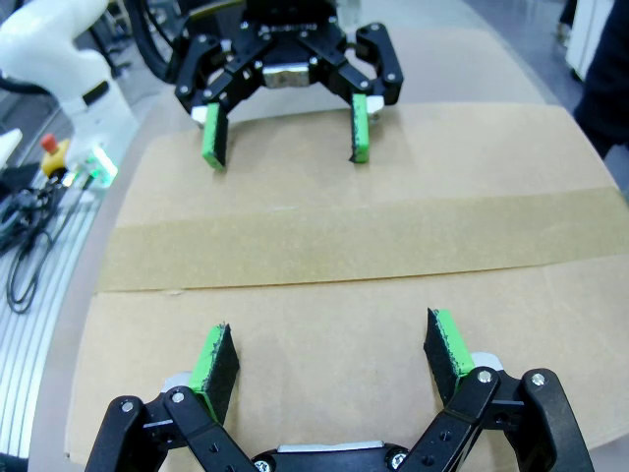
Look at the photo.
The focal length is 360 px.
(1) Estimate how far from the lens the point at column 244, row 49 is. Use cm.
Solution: 22.2cm
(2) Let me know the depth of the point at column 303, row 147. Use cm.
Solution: 22.4cm
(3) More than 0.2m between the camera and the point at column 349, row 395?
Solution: Nope
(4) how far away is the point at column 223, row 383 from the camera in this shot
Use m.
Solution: 0.118m
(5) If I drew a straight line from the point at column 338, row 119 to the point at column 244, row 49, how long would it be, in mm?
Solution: 85mm
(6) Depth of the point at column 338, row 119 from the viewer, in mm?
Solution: 243mm
